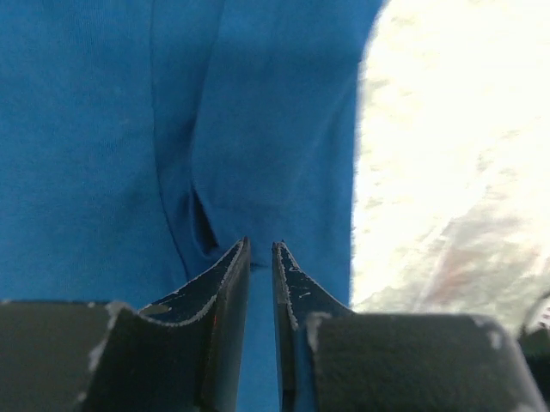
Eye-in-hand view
> Please say distance from gripper finger tip until the blue cloth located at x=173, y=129.
69 mm
